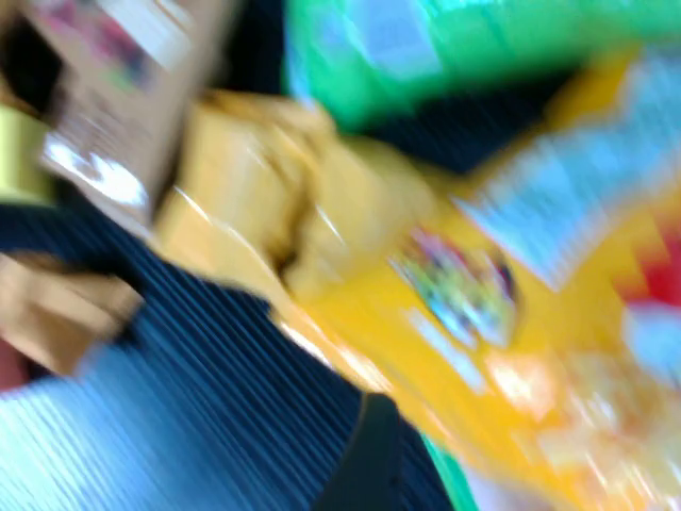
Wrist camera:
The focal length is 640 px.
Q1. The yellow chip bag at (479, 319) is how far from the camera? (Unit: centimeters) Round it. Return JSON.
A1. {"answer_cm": 20}

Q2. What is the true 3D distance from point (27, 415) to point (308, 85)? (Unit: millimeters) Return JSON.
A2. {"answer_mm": 208}

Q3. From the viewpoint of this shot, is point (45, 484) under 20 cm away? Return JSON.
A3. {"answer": false}

